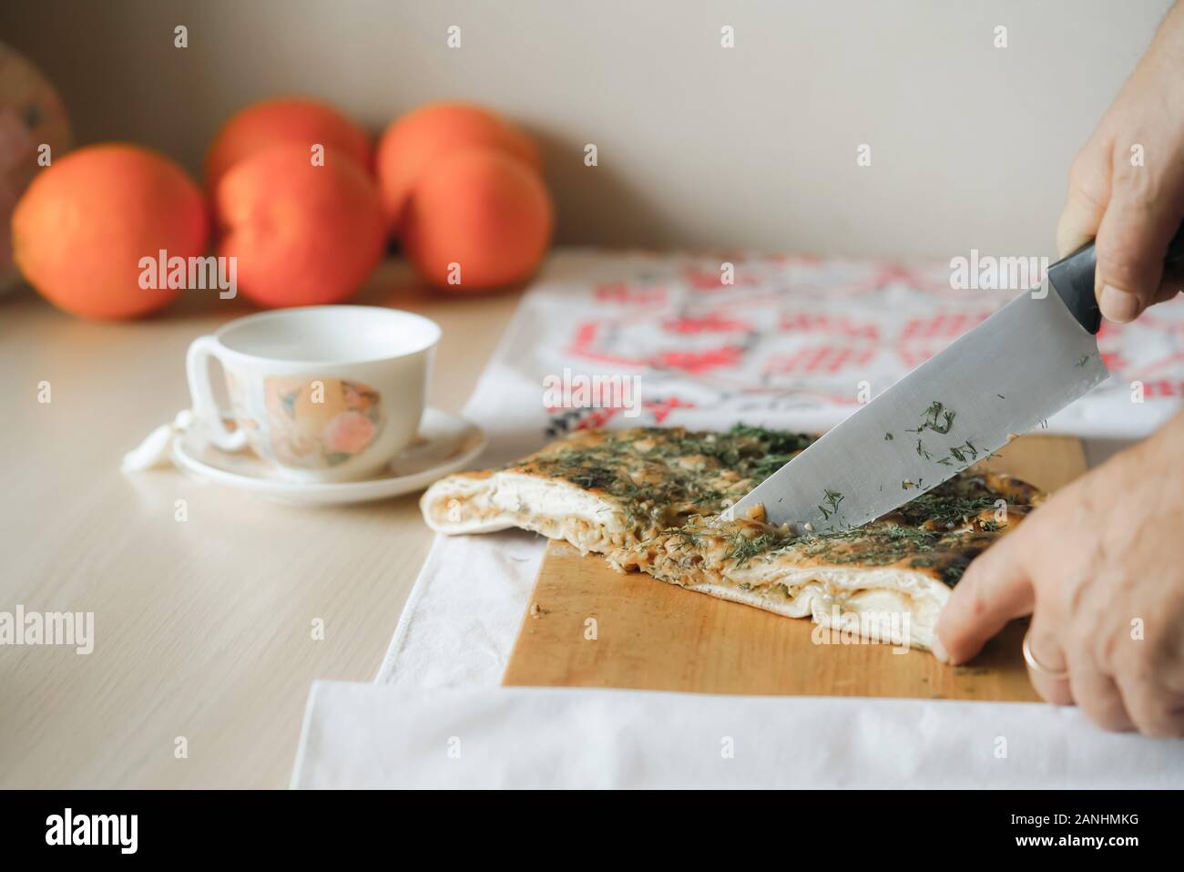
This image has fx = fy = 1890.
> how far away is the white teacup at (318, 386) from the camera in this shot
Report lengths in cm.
78.8 centimeters
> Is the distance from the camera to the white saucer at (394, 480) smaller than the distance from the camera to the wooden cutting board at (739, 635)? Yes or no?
No
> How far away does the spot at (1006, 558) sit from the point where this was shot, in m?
0.636 meters
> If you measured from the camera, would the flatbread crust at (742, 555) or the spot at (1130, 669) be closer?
The spot at (1130, 669)
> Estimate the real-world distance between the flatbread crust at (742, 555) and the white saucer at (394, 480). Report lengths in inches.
6.9 inches
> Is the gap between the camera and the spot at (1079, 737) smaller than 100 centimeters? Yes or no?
Yes
